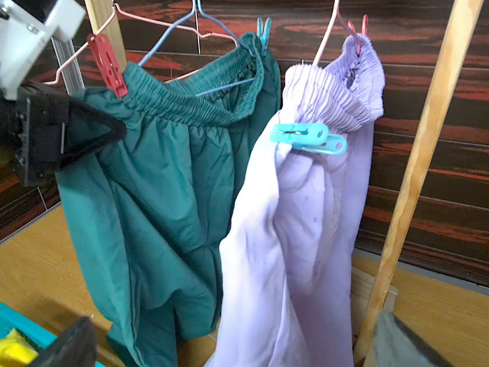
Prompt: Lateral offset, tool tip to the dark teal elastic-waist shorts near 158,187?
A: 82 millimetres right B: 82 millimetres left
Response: B

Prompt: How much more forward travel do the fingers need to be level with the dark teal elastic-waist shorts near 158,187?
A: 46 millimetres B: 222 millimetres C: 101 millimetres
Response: B

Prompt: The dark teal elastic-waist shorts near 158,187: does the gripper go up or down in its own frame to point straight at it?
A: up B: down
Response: B

